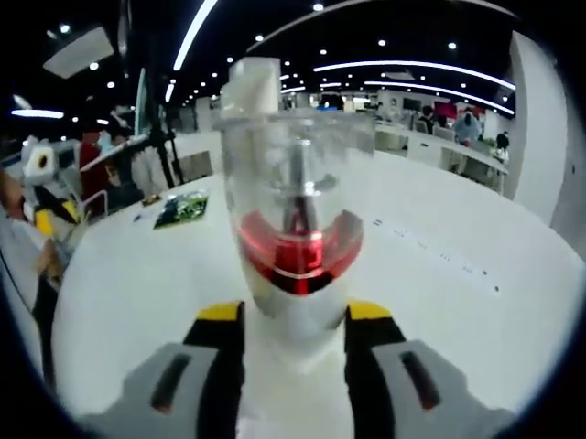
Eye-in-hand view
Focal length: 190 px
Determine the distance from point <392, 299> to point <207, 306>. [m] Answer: Approx. 0.214 m.
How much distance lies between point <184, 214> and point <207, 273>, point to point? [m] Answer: Approx. 0.270 m.
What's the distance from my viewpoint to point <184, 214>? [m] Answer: Approx. 0.443 m.
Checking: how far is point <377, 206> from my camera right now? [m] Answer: Approx. 0.413 m.
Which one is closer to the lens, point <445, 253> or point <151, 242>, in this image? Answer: Point <445, 253>.
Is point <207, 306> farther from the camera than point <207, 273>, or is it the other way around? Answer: Point <207, 273>.
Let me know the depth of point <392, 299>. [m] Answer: Approx. 0.184 m.
